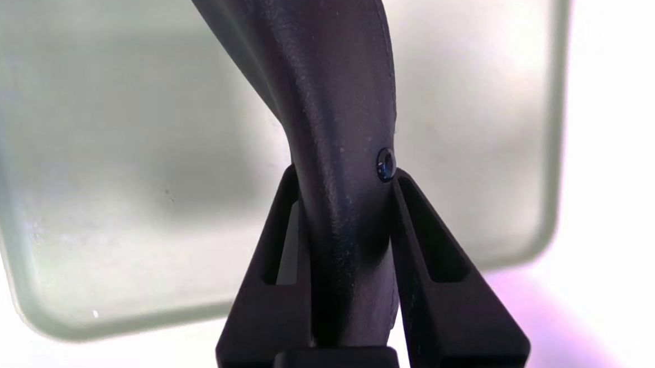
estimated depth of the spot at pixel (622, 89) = 0.304 metres
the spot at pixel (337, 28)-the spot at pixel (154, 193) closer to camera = the spot at pixel (337, 28)
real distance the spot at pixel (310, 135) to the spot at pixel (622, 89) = 0.333 metres
